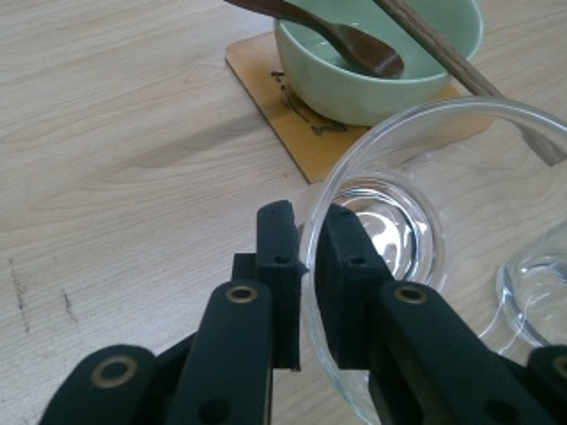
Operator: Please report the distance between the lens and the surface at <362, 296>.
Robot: The surface at <362, 296> sits about 8 centimetres away.
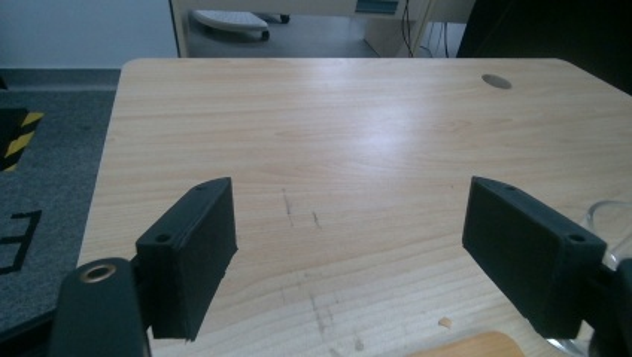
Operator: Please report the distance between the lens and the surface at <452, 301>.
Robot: The surface at <452, 301> sits about 23 centimetres away.
